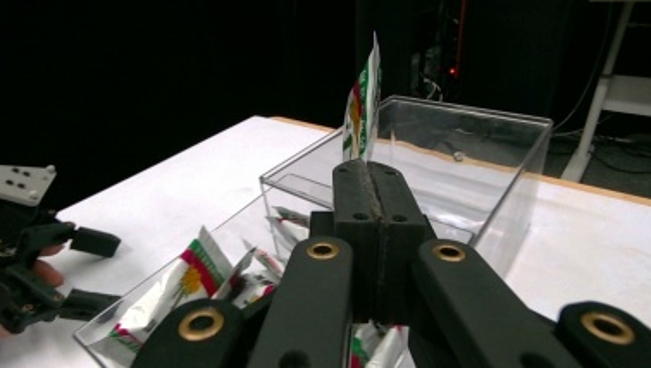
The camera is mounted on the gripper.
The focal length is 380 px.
Find any box. Give the pixel, then the depth in meters.
(495, 145), 0.337m

